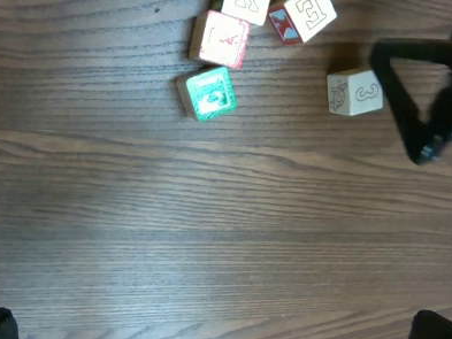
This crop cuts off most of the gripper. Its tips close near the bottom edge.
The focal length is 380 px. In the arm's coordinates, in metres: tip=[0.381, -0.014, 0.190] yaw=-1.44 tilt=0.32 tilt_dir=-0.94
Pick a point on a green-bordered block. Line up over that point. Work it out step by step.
Green-bordered block: at (207, 89)
Going straight down, the gripper lands at: (130, 165)
Error right in the image ≈ 0.050 m
Error up in the image ≈ 0.055 m
Image right, in the arm's axes = (cos(yaw), sin(yaw)) = (cos(-1.44), sin(-1.44)) = (0.130, -0.991)
Image up, in the arm's axes = (-sin(yaw), cos(yaw)) = (0.991, 0.130)
Move = error right × image right + error up × image up = 0.050 × (0.130, -0.991) + 0.055 × (0.991, 0.130) = (0.061, -0.042) m
Goal = tip + move = (0.381, -0.014) + (0.061, -0.042) = (0.442, -0.056) m
Length of the move = √(0.061² + (-0.042)²) = 0.074 m
Already lined up (within 0.02 m)? 0.074 ≥ 0.02, so no
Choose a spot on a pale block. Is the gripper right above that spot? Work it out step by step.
Pale block: at (222, 30)
Going straight down, the gripper lands at: (130, 165)
Error right in the image ≈ 0.058 m
Error up in the image ≈ 0.091 m
Image right, in the arm's axes = (cos(yaw), sin(yaw)) = (cos(-1.44), sin(-1.44)) = (0.130, -0.991)
Image up, in the arm's axes = (-sin(yaw), cos(yaw)) = (0.991, 0.130)
Move = error right × image right + error up × image up = 0.058 × (0.130, -0.991) + 0.091 × (0.991, 0.130) = (0.098, -0.046) m
Goal = tip + move = (0.381, -0.014) + (0.098, -0.046) = (0.479, -0.060) m
Length of the move = √(0.098² + (-0.046)²) = 0.108 m
Lined up (within 0.02 m)? 0.108 ≥ 0.02, so no
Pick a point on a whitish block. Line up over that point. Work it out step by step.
Whitish block: at (355, 89)
Going straight down, the gripper lands at: (130, 165)
Error right in the image ≈ 0.164 m
Error up in the image ≈ 0.057 m
Image right, in the arm's axes = (cos(yaw), sin(yaw)) = (cos(-1.44), sin(-1.44)) = (0.130, -0.991)
Image up, in the arm's axes = (-sin(yaw), cos(yaw)) = (0.991, 0.130)
Move = error right × image right + error up × image up = 0.164 × (0.130, -0.991) + 0.057 × (0.991, 0.130) = (0.078, -0.155) m
Goal = tip + move = (0.381, -0.014) + (0.078, -0.155) = (0.459, -0.169) m
Length of the move = √(0.078² + (-0.155)²) = 0.174 m
Already lined up (within 0.02 m)? 0.174 ≥ 0.02, so no
